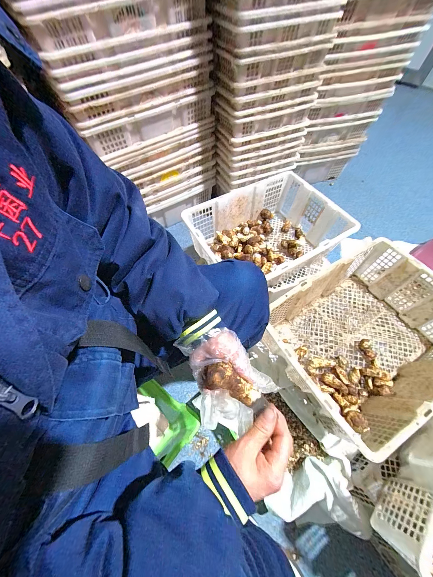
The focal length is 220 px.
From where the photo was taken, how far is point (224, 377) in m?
0.299

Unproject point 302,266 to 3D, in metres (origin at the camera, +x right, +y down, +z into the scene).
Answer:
(0.312, -0.078, 0.778)

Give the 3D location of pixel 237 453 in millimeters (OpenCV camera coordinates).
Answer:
(24, 189, 247)

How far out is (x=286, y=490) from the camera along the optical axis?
539mm

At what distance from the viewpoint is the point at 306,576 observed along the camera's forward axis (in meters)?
0.505

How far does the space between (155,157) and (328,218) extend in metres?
0.676

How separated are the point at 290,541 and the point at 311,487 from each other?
0.528 ft

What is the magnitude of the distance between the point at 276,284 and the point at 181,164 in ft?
2.090

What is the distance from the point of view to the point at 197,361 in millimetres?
326

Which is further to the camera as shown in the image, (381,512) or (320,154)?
(320,154)

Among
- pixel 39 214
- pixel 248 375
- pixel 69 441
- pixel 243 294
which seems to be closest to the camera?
pixel 39 214

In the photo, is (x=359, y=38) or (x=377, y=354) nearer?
(x=377, y=354)

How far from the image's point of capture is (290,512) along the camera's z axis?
19.47 inches

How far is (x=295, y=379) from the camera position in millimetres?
564

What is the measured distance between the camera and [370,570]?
1.699 ft

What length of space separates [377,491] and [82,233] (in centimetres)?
74.1

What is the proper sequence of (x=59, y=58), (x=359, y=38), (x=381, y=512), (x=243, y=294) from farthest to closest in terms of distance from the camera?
(x=359, y=38), (x=59, y=58), (x=381, y=512), (x=243, y=294)

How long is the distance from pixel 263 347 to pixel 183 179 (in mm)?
783

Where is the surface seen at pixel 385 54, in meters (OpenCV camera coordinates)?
(0.566, -0.787, 0.724)

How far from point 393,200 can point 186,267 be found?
4.497ft

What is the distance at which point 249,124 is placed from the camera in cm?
79.9

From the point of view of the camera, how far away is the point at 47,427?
0.195 meters

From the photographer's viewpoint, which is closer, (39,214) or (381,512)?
(39,214)
